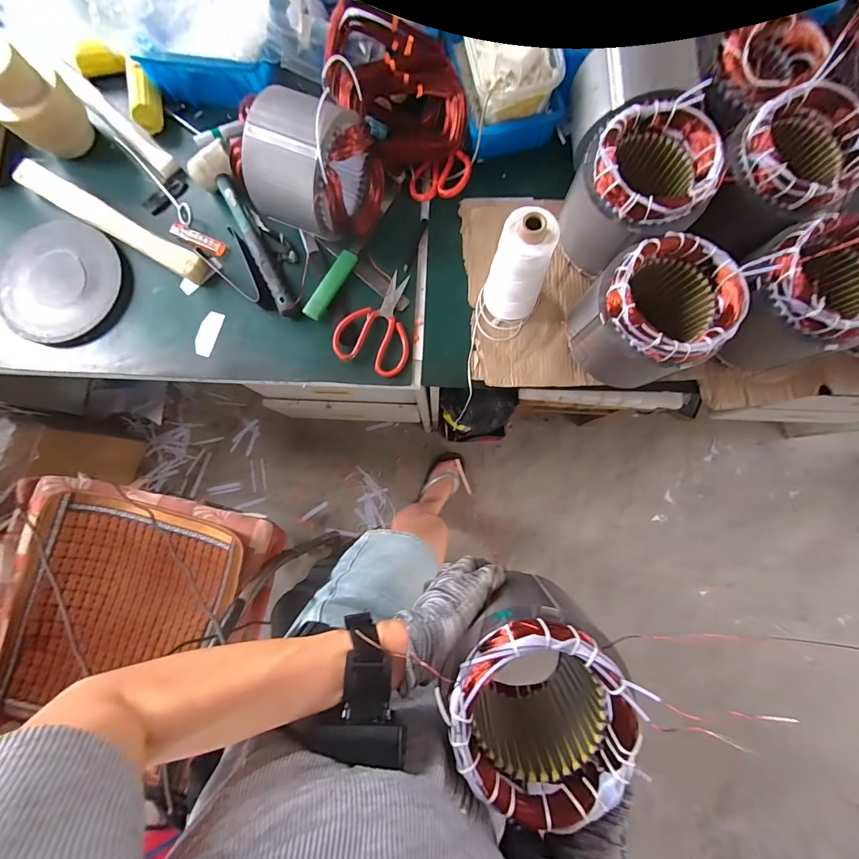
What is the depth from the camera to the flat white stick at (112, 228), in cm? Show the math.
Edges: (16, 167), (210, 277)
Real size across the view ≈ 34.3 cm
Size in pixels = √((210 − 16)² + (277 − 167)²) = 223 px
Focal length ≈ 390 px
Depth = focal length × real size / size in pixels = 390 × 34.3 / 223 = 60.0 cm
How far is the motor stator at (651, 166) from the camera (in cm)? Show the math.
Edges: (709, 82), (580, 270)
Real size across the view ≈ 29.7 cm
Size in pixels = √((709 − 580)² + (270 − 82)²) = 228 px
Depth = focal length × real size / size in pixels = 390 × 29.7 / 228 = 50.8 cm
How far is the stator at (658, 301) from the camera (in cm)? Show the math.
Edges: (592, 378), (721, 249)
Real size across the view ≈ 22.8 cm
Size in pixels = √((721 − 592)² + (378 − 249)²) = 182 px
Depth = focal length × real size / size in pixels = 390 × 22.8 / 182 = 48.9 cm
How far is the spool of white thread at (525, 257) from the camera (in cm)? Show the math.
Edges: (540, 207), (501, 322)
Real size across the view ≈ 15.8 cm
Size in pixels = √((540 − 501)² + (322 − 207)²) = 121 px
Depth = focal length × real size / size in pixels = 390 × 15.8 / 121 = 50.9 cm
